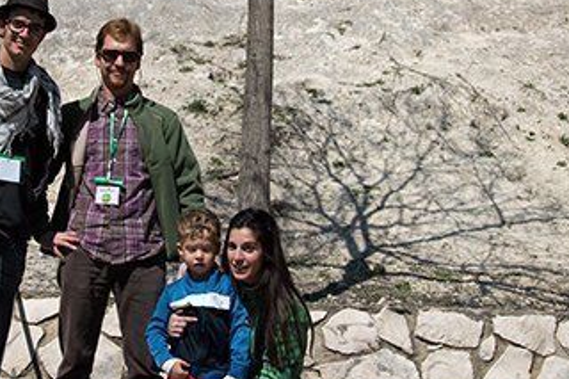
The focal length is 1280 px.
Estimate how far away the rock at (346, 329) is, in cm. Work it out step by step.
Edge pixels: (320, 333), (378, 333)
Real span ≈ 27.8 cm
Span in the image = 378 - 320 = 58 px
Distance from the camera = focal length · real span / span in the image = 1280 · 27.8 / 58 = 613.5 cm
